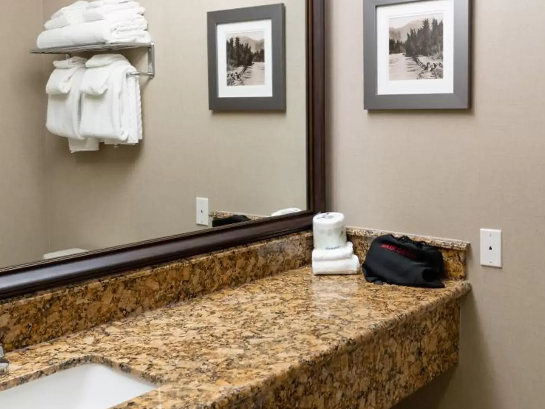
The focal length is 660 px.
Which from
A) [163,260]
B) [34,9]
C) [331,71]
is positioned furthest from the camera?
[331,71]

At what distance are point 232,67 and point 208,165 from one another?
32 centimetres

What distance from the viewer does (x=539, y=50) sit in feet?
5.80

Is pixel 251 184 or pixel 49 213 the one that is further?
pixel 251 184

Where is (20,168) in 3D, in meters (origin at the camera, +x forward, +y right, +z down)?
(1.59, -0.57, -0.08)

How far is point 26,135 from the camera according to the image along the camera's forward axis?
158cm

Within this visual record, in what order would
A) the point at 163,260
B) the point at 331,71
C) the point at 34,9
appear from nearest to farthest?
the point at 34,9
the point at 163,260
the point at 331,71

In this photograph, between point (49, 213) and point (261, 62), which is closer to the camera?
point (49, 213)

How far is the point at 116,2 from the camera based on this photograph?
171cm

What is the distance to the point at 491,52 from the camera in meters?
1.87

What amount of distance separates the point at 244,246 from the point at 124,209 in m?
0.43

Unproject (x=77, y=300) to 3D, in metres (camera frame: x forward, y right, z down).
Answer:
(1.65, -0.45, 0.22)

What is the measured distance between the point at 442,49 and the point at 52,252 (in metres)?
1.23

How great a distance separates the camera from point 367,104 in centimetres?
217

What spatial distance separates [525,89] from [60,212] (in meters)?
1.28

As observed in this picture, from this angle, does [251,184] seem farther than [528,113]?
Yes

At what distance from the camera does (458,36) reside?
6.27 feet

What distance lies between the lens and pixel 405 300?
186 centimetres

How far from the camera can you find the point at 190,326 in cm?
167

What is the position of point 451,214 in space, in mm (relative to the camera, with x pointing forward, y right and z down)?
(2028, 562, 32)

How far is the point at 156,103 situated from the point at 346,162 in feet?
2.38

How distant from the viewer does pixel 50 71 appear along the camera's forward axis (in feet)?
5.28

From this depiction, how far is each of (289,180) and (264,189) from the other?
0.37 feet
